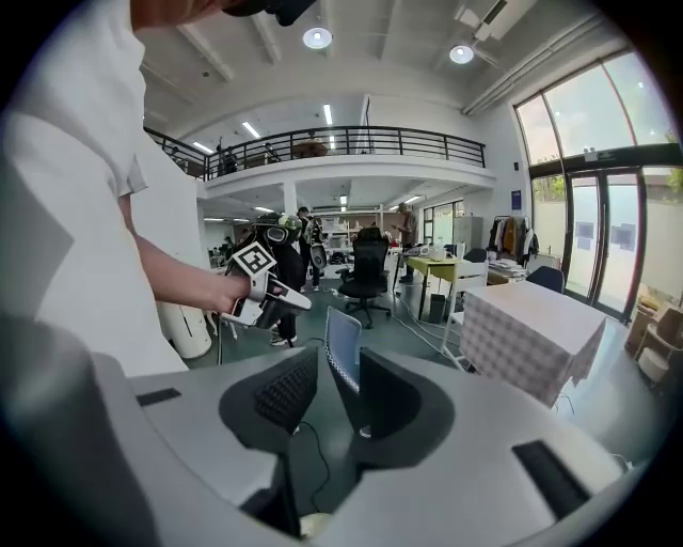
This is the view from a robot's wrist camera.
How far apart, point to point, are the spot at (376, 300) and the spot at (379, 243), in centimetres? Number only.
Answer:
98.8
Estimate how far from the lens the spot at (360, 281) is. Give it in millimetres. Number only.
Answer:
2130
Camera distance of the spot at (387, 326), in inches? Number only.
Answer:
71.9
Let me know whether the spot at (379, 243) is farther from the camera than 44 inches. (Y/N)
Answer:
Y
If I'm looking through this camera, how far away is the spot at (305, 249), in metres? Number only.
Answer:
2.780
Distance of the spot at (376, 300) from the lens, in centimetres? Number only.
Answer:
255.3
